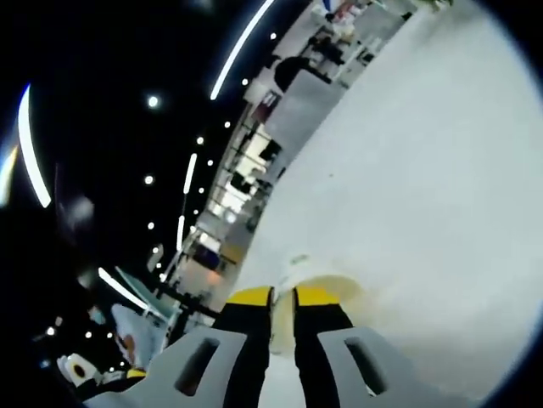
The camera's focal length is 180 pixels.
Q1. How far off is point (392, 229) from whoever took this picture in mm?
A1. 136

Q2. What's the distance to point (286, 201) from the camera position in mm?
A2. 595

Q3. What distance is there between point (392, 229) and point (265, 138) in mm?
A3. 5287

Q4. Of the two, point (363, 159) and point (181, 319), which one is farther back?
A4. point (181, 319)

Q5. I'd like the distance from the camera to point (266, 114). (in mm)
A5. 2608

